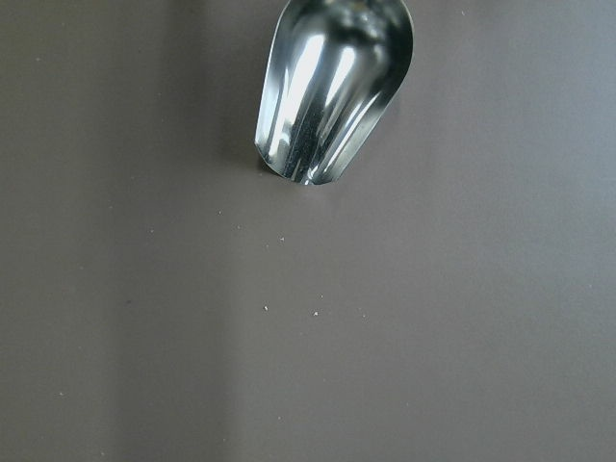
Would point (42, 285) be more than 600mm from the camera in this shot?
No
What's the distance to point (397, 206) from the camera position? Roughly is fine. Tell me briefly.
Looking through the camera, point (397, 206) is about 351mm away.
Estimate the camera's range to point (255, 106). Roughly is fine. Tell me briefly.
Point (255, 106) lies at roughly 346mm from the camera.
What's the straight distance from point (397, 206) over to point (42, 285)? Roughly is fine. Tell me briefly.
Straight-line distance, point (397, 206) to point (42, 285): 283mm.
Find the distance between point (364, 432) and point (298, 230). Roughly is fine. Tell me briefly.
Straight-line distance, point (364, 432) to point (298, 230): 169mm.
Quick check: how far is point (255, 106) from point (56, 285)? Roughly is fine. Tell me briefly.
Measured in 3D, the distance from point (255, 106) to point (56, 285) is 208mm.
